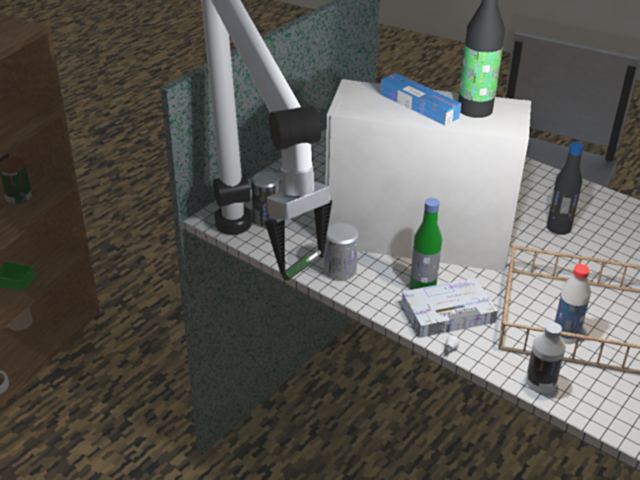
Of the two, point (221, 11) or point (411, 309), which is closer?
point (221, 11)

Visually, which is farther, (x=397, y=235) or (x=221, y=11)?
(x=397, y=235)

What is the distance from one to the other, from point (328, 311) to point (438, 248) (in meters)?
1.135

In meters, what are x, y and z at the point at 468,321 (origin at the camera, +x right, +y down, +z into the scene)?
(0.309, 0.170, 1.905)

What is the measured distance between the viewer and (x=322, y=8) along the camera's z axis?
2.338 metres

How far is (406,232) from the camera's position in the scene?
2060mm

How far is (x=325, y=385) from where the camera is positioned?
9.684ft

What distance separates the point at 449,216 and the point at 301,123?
1.924 ft

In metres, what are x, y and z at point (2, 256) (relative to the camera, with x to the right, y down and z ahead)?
(-1.043, 0.054, 3.007)

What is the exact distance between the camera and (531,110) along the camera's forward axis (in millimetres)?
3231

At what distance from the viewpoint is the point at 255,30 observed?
5.655 feet

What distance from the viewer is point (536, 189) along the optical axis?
233.3cm

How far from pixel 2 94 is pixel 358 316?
1.468 m

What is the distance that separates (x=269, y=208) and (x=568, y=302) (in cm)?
65.2

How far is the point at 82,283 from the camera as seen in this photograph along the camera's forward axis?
313.7cm

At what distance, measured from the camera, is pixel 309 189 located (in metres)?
1.591

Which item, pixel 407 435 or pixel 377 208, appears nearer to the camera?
pixel 377 208
